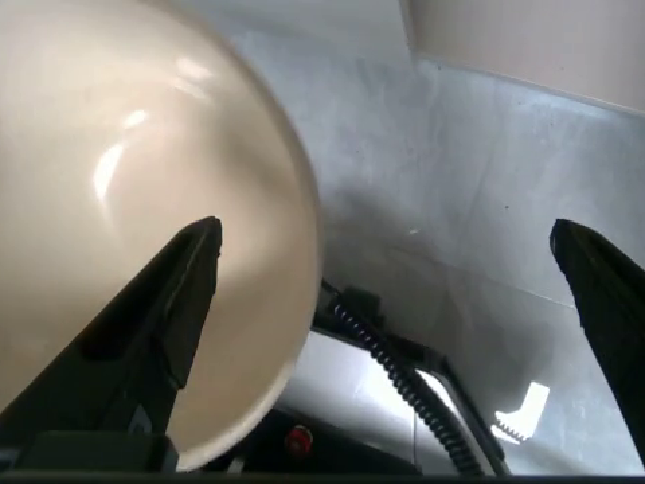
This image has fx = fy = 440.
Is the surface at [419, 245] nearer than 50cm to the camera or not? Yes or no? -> no
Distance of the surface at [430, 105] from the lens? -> 62.9cm
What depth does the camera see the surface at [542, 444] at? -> 62.6cm
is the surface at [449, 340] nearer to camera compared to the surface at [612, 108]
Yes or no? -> no
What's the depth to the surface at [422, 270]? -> 65.4cm
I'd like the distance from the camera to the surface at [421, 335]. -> 66.2cm
